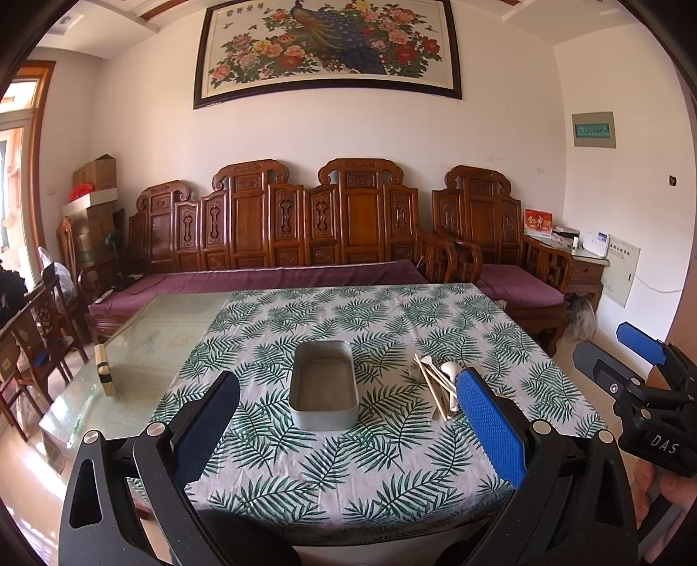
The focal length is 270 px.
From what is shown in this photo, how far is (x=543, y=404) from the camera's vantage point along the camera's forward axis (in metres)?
0.43

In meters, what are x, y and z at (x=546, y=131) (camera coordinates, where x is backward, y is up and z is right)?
(-1.370, 1.300, 1.561)

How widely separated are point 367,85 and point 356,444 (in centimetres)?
181.3

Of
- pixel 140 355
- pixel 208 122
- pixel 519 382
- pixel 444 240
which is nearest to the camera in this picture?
pixel 519 382

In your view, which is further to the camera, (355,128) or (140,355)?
(355,128)

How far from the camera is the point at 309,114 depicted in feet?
4.55

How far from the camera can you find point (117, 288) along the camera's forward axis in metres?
1.28

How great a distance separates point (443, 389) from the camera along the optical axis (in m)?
0.51

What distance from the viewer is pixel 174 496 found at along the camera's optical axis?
0.135 feet

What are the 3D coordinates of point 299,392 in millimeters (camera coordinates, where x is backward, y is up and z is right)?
(-517, -195, -98)

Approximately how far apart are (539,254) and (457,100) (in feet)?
3.82

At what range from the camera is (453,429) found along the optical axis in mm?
415

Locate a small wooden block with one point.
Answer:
[105,370]

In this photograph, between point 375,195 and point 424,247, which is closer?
point 424,247

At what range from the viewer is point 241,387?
0.52 meters

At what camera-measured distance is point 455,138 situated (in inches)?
57.04

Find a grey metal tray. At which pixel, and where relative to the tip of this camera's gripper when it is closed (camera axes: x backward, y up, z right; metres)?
(323, 388), offset (-0.400, -0.155, -0.050)

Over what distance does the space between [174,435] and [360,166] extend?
5.435 feet

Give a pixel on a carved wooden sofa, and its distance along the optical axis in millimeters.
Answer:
(305, 244), 1590 millimeters

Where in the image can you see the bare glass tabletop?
[144,348]

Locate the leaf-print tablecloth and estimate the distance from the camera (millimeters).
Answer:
[375,462], 369 millimeters

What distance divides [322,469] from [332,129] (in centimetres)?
169.4
